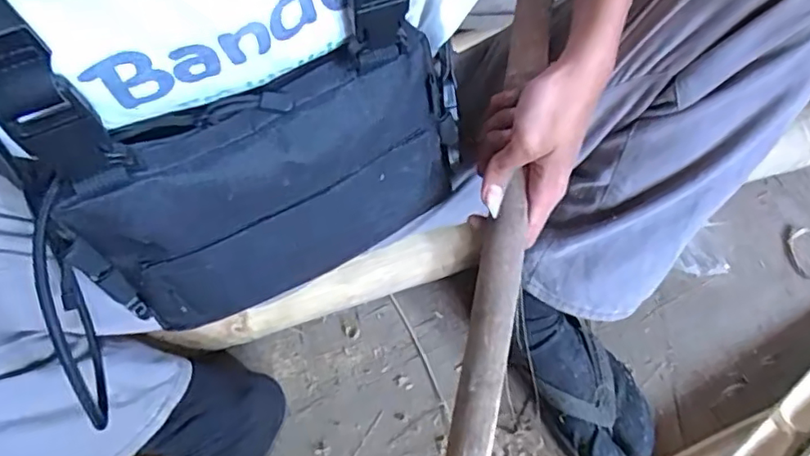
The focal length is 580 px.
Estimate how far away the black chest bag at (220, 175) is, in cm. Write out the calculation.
Endpoints: (62, 264), (449, 114)
Actual size ≈ 26.9 cm
Size in pixels = sqrt((449 - 62)^2 + (264 - 114)^2) = 415 px
Depth = focal length * actual size / size in pixels = 580 * 26.9 / 415 = 37.6 cm
